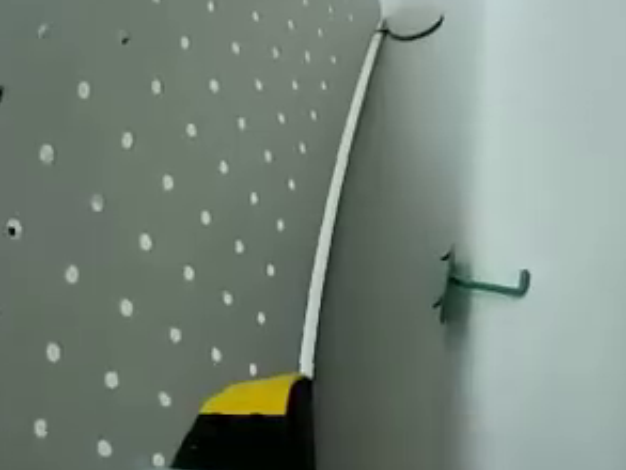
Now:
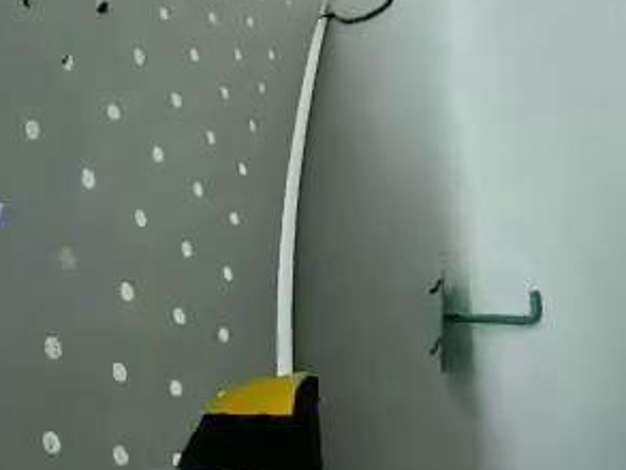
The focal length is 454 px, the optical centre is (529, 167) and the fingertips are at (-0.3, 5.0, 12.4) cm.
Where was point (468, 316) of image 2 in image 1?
[469, 282]
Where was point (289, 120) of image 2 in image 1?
[338, 127]
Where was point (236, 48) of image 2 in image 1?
[284, 49]
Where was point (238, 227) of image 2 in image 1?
[279, 231]
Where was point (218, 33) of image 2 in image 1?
[273, 34]
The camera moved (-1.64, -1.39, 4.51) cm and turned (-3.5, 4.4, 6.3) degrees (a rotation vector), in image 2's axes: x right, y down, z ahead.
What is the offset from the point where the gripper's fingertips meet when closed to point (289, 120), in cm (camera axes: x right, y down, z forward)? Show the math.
Match in image 1: (338, 127)
Lens distortion: too large to triangulate
Depth by eye ~ 23.5 cm
Right of the camera ~ -13.9 cm
Down from the camera ~ -2.7 cm
From the fingertips = (right, down, depth) - fingertips = (-13.9, -2.7, 23.5) - (-0.3, 5.0, 12.4) = (-13.6, -7.7, 11.1) cm
Between the fingers? no
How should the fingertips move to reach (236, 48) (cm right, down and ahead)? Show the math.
Match in image 1: (284, 49)
Lens distortion: too large to triangulate
Depth by eye ~ 18.3 cm
Right of the camera ~ -14.4 cm
Down from the camera ~ -5.8 cm
From the fingertips = (right, down, depth) - fingertips = (-14.4, -5.8, 18.3) - (-0.3, 5.0, 12.4) = (-14.1, -10.8, 5.9) cm
Between the fingers? no
